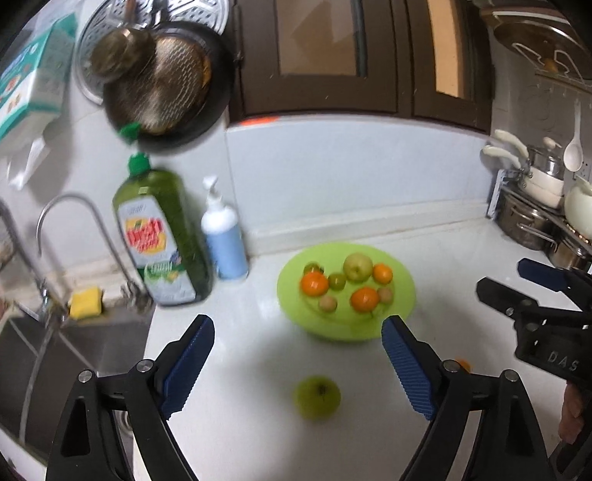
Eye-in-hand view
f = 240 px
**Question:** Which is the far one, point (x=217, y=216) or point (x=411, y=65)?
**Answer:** point (x=411, y=65)

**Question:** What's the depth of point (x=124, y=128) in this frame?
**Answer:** 22.4 centimetres

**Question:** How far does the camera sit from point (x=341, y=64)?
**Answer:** 39.5 centimetres

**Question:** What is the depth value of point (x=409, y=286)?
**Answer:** 34.4 centimetres

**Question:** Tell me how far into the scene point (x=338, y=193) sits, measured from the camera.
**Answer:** 45.7 centimetres

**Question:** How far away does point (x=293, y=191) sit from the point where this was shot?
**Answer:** 43.5 centimetres

